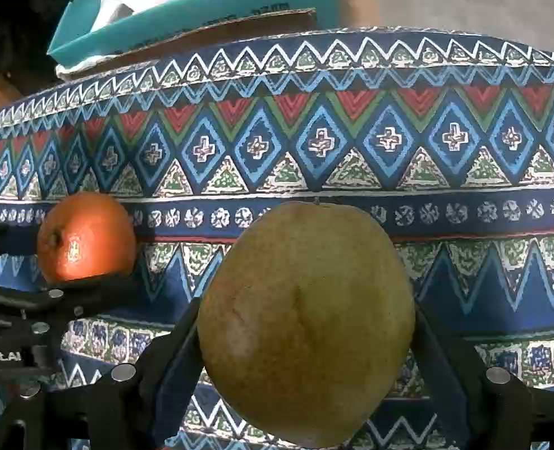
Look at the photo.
Q1. Does the point at (143, 307) appear closer to the camera than the point at (51, 234) in this picture? Return a boolean.
A1. False

Q2. Estimate how far the point at (188, 288) lies from the point at (143, 307) in the physical scene. Give it in m.
A2. 0.033

Q3. Roughly how far is the point at (503, 102) from the point at (407, 160) in the actual scene, in m?
A3. 0.067

Q4. Determine whether the point at (536, 335) or the point at (188, 288) is closer to the camera.
A4. point at (536, 335)

Q5. the depth at the point at (407, 160), in m?
A5. 0.170

Q6. How far away from the viewer does the point at (503, 102) sit, in m?
A6. 0.152

